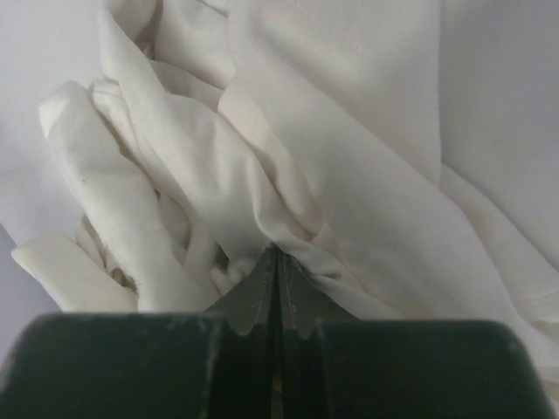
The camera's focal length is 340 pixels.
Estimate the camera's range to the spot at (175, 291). 142 millimetres
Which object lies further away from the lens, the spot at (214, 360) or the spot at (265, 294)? the spot at (265, 294)
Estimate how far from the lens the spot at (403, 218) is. 115 millimetres
